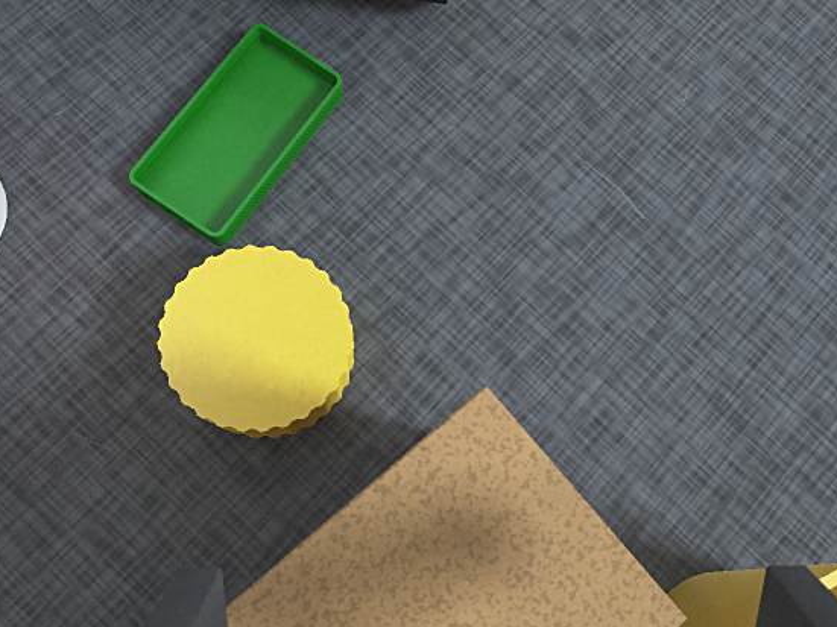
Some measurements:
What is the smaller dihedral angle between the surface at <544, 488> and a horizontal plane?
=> 0 deg.
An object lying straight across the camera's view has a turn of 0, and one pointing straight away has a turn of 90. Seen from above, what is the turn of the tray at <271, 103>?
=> 56 deg.
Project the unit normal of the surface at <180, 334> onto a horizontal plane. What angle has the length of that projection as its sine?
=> 0 deg.
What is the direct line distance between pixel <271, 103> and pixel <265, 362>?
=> 4 inches.
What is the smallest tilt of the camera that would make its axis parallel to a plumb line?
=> 15 deg.
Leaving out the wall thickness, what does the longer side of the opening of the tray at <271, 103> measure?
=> 3 inches.
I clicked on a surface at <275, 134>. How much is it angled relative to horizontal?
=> 0 deg.
